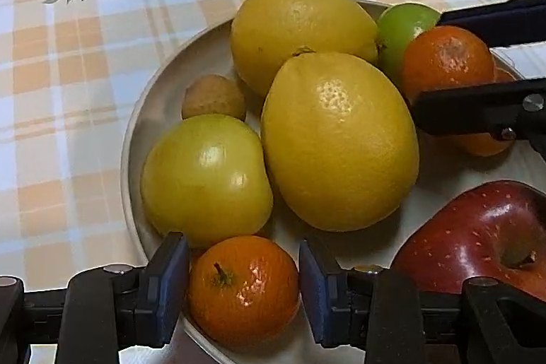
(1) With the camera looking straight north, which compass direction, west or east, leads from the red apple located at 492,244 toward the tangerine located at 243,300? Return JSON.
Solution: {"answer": "west"}
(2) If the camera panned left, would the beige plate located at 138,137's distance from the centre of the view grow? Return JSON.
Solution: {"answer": "no"}
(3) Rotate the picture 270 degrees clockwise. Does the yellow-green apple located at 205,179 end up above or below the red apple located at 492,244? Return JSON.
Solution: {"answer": "below"}
